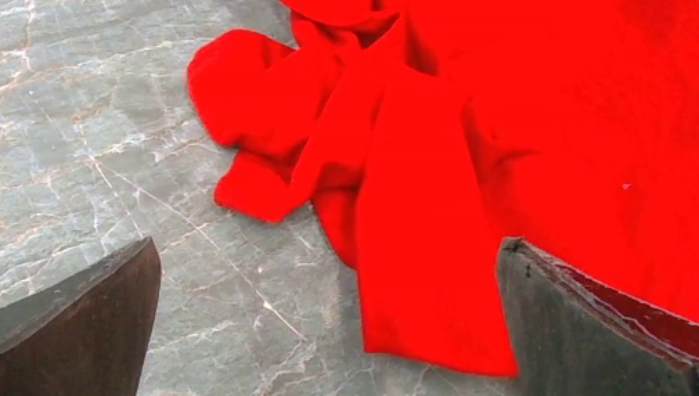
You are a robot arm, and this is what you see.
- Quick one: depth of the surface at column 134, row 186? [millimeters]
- 260 mm from the camera.
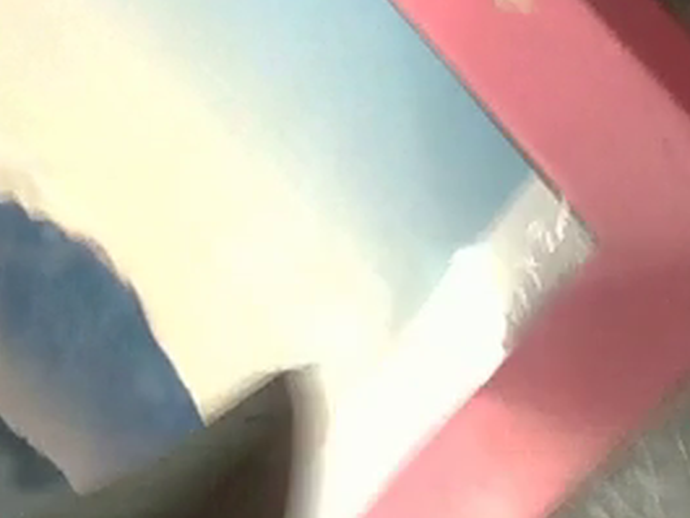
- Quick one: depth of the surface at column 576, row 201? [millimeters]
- 143 mm from the camera.
